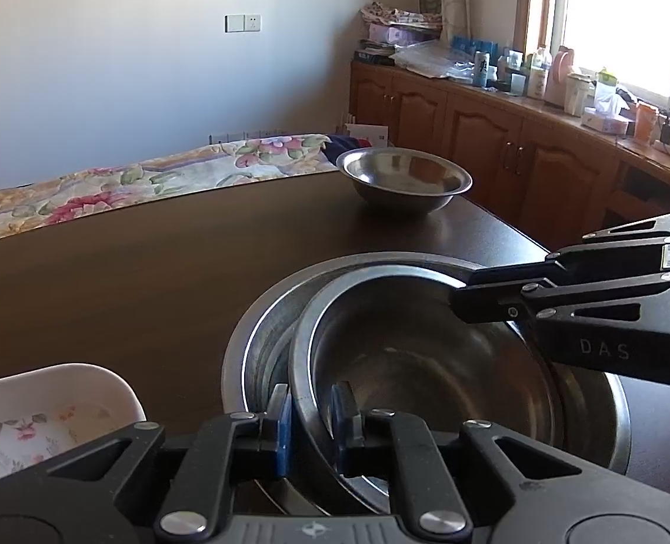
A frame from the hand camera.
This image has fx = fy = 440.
### whats closer to the camera the small steel bowl at [402, 175] or the dark wooden table at [77, 284]
a: the small steel bowl b: the dark wooden table
b

### Relative to the camera, is the larger steel bowl at [266, 322] nearer than the floral bedspread at [105, 185]?
a: Yes b: No
a

### Tell me how far into the scene the white square dish at [5, 416] sits, measured from the camera.
a: 0.58 m b: 0.31 m c: 0.17 m
c

### Work out whether the spot at [168, 123] or the spot at [299, 118] is the more distant one.
a: the spot at [299, 118] b: the spot at [168, 123]
a

### How far would I have to move to get from the white square dish at [5, 416] to the dark wooden table at [77, 284] in a straight line?
a: 0.13 m b: 0.06 m c: 0.03 m d: 0.01 m
a

### Is the spot at [3, 232] or is the spot at [462, 94] the farther one from the camera?
a: the spot at [462, 94] b: the spot at [3, 232]
a

### How far off is the spot at [75, 308] from whoever took this picture?
a: 0.37 m b: 0.13 m c: 0.19 m d: 0.26 m
d

### What's the distance between the larger steel bowl at [266, 322] and the small steel bowl at [402, 175]?
a: 0.32 m b: 0.49 m c: 0.21 m
a

